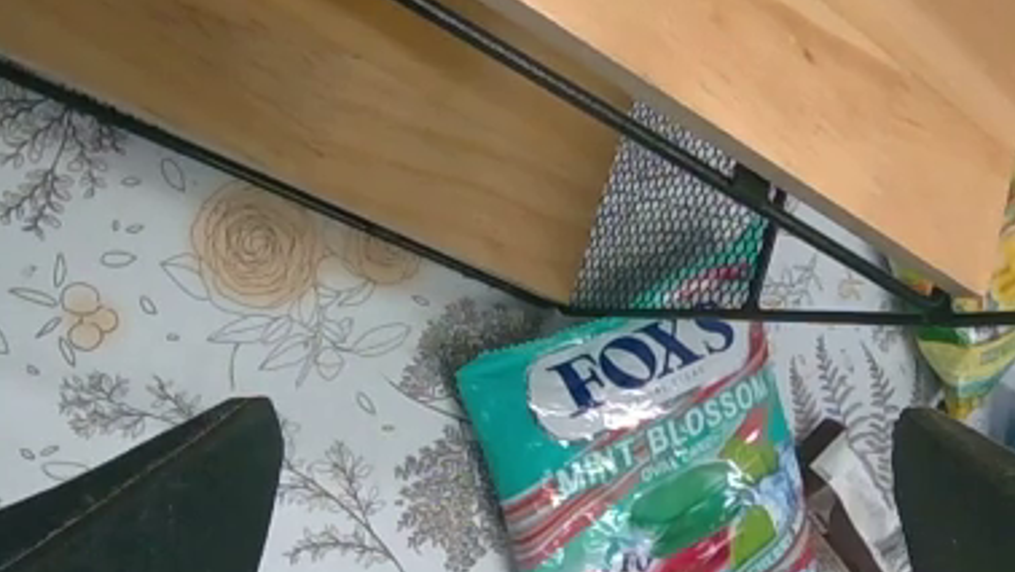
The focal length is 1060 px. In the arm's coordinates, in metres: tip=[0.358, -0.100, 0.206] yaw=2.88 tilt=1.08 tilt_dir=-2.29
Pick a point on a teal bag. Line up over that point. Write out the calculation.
Teal bag: at (640, 449)
Spot straight below the gripper: (158, 380)
Offset right in the picture ≈ 0.154 m
Offset up in the picture ≈ -0.026 m
Picture right, in the arm's axes = (cos(yaw), sin(yaw)) = (cos(2.88), sin(2.88)) = (-0.966, 0.259)
Picture up, in the arm's axes = (-sin(yaw), cos(yaw)) = (-0.259, -0.966)
Move = offset right × picture right + offset up × picture up = 0.154 × (-0.966, 0.259) + (-0.026) × (-0.259, -0.966) = (-0.142, 0.065) m
Goal = tip + move = (0.358, -0.100) + (-0.142, 0.065) = (0.216, -0.035) m
Distance to move = √((-0.142)² + 0.065²) = 0.156 m
Lined up before moving (within 0.02 m)? 0.156 ≥ 0.02, so no
